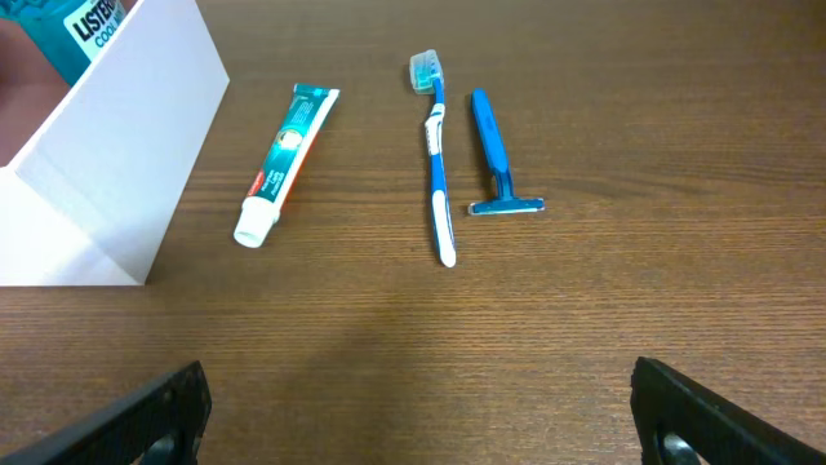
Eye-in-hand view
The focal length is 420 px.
* **distance from camera to the teal mouthwash bottle at (x=70, y=26):** 21.3 centimetres
* **lateral gap to the teal mouthwash bottle at (x=70, y=26):** 17.5 centimetres to the left
* **range to the toothpaste at (x=314, y=98) from gripper tips:** 26.2 centimetres
